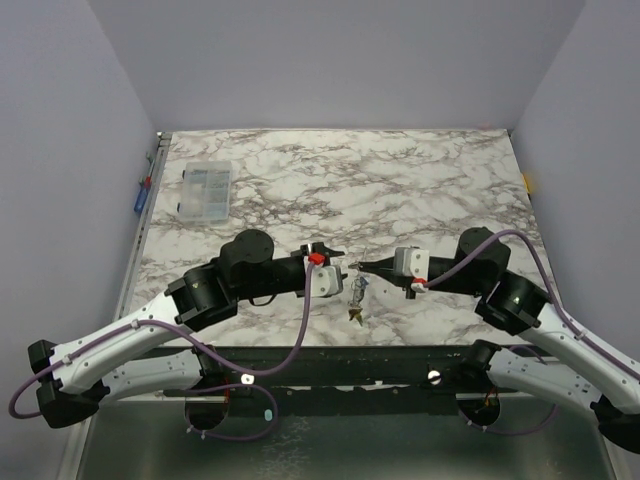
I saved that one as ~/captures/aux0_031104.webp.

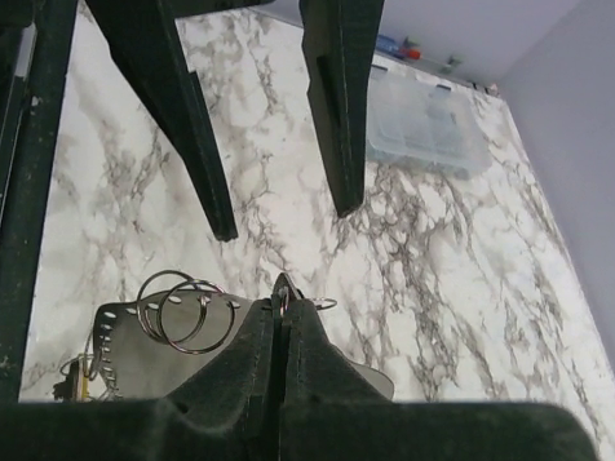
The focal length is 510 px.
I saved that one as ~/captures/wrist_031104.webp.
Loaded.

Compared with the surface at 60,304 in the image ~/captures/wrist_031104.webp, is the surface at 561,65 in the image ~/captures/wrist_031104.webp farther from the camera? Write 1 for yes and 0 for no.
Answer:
1
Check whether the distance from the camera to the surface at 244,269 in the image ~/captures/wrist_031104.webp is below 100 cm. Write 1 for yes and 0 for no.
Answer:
1
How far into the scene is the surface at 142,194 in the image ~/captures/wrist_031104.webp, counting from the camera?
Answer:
48.1 cm
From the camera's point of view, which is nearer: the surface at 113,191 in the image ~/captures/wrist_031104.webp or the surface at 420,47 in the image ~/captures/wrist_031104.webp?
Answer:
The surface at 113,191 in the image ~/captures/wrist_031104.webp
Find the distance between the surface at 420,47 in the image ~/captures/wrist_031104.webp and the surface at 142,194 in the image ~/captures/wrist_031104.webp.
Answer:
58.9 cm
